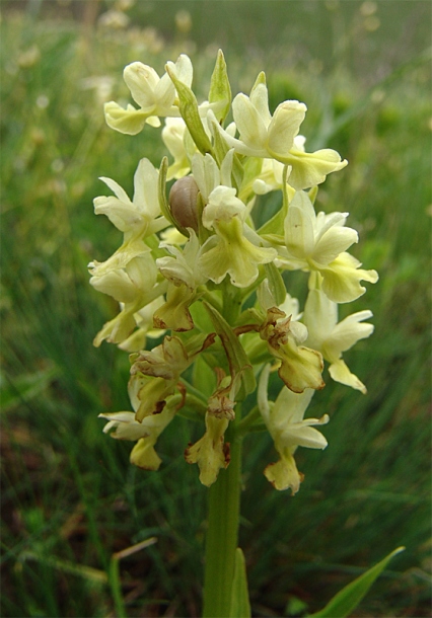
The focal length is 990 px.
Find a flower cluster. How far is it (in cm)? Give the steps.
Pixel: (226, 271)
Endpoints: (220, 52), (275, 486)
Size in pixels = sqrt((275 - 220)**2 + (486 - 52)**2) = 437 px
Actual size ~ 7.7 cm
Depth = focal length * actual size / size in pixels = 990 * 7.7 / 437 = 17.4 cm
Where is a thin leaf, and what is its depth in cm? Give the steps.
Pixel: (191, 113)
Endpoints: (168, 66), (206, 152)
Size in pixels = sqrt((206 - 168)**2 + (152 - 66)**2) = 94 px
Actual size ~ 1.6 cm
Depth = focal length * actual size / size in pixels = 990 * 1.6 / 94 = 16.9 cm
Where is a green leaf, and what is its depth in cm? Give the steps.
Pixel: (354, 592)
Endpoints: (308, 617), (404, 547)
Size in pixels = sqrt((404 - 308)**2 + (617 - 547)**2) = 119 px
Actual size ~ 2.2 cm
Depth = focal length * actual size / size in pixels = 990 * 2.2 / 119 = 18.3 cm
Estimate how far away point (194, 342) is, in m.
0.174
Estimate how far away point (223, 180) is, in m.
0.168
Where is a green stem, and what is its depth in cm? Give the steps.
Pixel: (223, 531)
Endpoints: (213, 616), (237, 403)
Size in pixels = sqrt((237 - 213)**2 + (616 - 403)**2) = 214 px
Actual size ~ 3.9 cm
Depth = focal length * actual size / size in pixels = 990 * 3.9 / 214 = 18.0 cm
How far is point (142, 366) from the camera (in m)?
0.167
